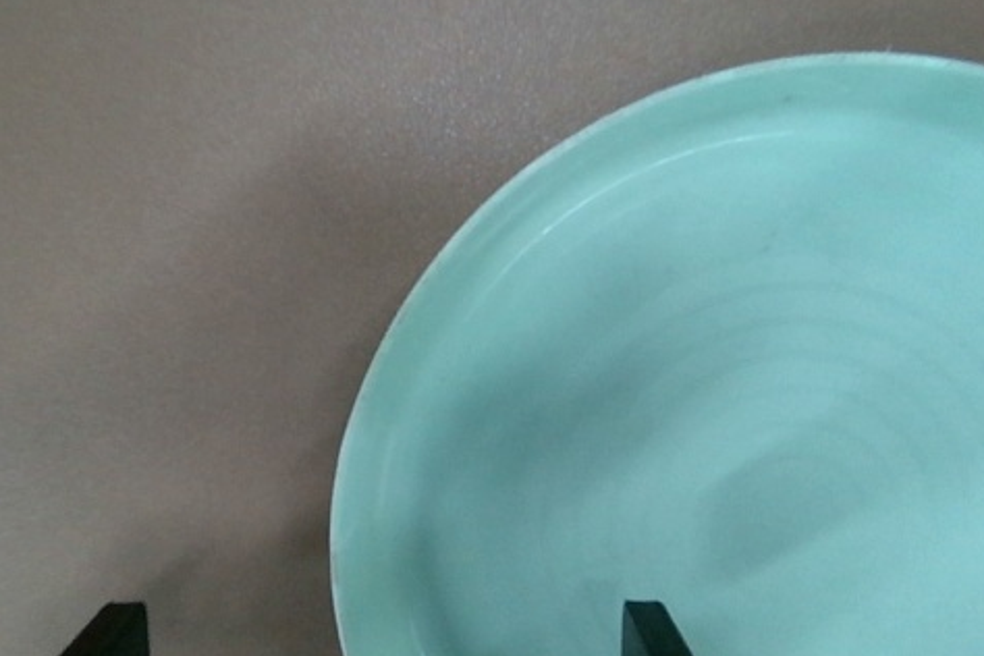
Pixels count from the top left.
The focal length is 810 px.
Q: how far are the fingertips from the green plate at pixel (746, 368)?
~90 mm
